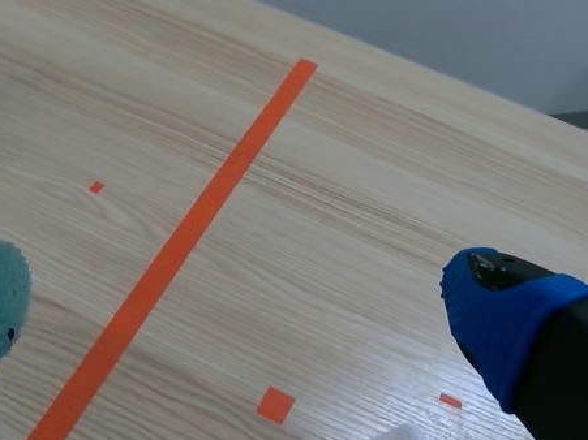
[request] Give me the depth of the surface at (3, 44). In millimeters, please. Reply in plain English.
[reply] The surface at (3, 44) sits about 473 millimetres away.
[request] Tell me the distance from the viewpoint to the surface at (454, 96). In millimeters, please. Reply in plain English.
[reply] I'd say 524 millimetres.
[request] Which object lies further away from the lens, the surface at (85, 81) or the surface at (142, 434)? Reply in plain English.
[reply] I'd go with the surface at (85, 81).
